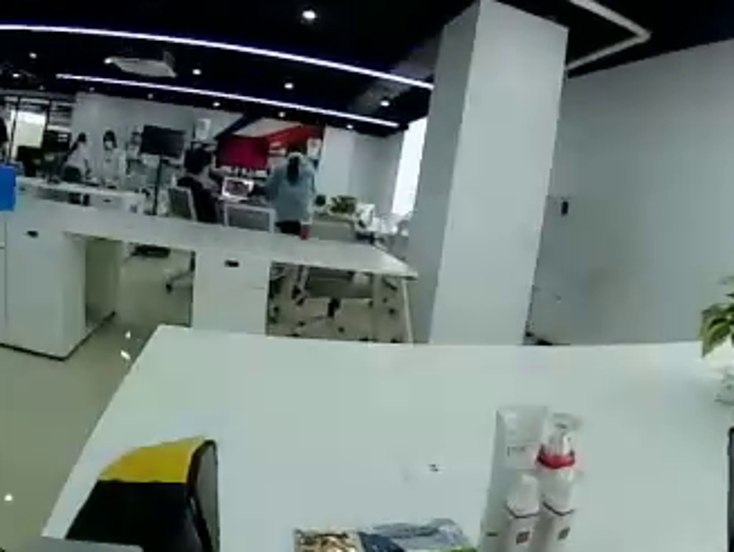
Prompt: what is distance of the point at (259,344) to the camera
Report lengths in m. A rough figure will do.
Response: 1.06 m.

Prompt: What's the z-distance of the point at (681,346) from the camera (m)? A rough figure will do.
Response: 1.37 m.

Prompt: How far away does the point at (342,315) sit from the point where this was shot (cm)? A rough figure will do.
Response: 367 cm.

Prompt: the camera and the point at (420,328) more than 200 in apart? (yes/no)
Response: No.

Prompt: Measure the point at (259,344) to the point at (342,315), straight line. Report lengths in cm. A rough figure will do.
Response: 261 cm.

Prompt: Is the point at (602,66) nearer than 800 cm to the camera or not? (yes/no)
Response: Yes.

